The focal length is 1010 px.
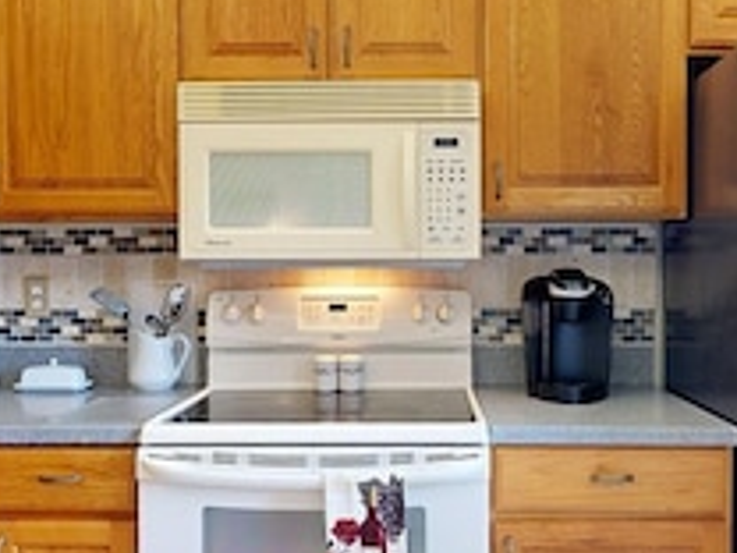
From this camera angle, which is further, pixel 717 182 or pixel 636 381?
pixel 636 381

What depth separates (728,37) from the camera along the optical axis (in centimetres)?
253

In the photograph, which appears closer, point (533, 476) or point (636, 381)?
point (533, 476)

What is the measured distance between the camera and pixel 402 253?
2.43 m

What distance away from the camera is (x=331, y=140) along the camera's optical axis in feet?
8.01

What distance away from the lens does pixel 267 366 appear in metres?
2.78

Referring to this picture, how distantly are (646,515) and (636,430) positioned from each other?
187mm

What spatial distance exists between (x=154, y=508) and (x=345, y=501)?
412 millimetres

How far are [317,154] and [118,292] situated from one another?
0.80 metres

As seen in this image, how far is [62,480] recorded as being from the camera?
217cm

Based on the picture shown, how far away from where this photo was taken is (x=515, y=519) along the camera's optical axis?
2135mm

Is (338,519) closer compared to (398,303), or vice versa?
(338,519)

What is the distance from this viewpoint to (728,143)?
2232mm

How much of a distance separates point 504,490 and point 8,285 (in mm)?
1565

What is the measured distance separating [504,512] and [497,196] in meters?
0.80

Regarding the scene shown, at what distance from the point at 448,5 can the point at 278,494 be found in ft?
4.18

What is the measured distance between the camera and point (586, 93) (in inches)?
100

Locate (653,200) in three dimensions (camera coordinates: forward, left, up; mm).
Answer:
(2518, -711, 180)

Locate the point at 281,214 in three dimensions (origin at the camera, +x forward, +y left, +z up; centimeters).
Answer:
(245, 20, 14)

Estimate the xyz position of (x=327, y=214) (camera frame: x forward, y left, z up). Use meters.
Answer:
(2.44, 0.09, 0.14)

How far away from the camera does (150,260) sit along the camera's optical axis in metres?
2.89
